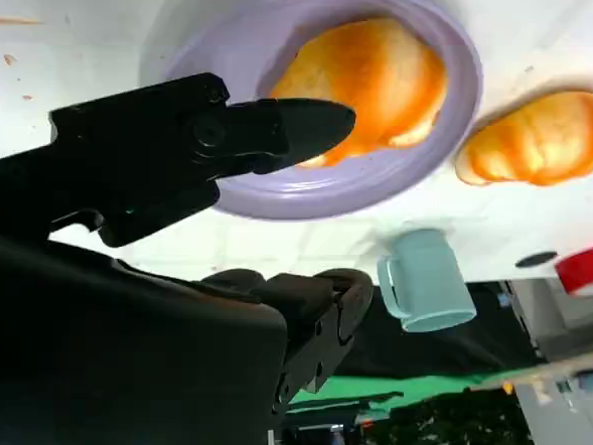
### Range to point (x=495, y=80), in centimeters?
25.5

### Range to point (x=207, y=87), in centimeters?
8.9

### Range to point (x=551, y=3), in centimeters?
21.1

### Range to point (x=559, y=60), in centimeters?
24.8

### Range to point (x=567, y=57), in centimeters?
24.6

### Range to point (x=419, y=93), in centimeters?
20.8

